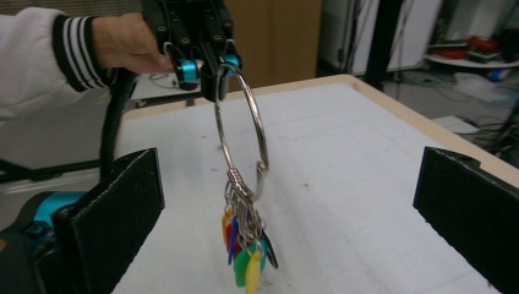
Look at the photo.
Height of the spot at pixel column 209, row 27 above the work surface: 21.1 cm
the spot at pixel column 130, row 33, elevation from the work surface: 20.2 cm
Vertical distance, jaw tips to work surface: 18.3 cm
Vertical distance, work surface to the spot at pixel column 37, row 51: 18.6 cm
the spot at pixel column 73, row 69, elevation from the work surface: 16.4 cm
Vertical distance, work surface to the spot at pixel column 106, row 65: 16.4 cm
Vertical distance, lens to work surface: 25.2 cm
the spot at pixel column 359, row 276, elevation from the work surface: 0.0 cm
